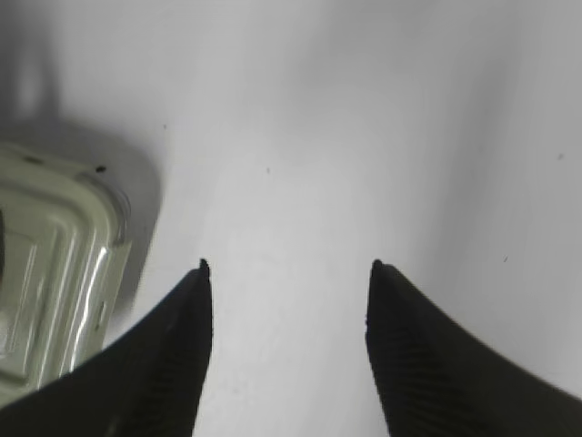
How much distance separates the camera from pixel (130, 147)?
about 29.3cm
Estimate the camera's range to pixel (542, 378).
about 30.3cm
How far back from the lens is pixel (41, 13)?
about 28.9cm
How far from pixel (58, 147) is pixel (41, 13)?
about 8.6cm
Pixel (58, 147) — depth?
about 29.3cm
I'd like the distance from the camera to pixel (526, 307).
about 29.8cm
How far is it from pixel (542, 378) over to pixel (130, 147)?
about 31.5cm
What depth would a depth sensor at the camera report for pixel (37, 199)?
about 23.9cm
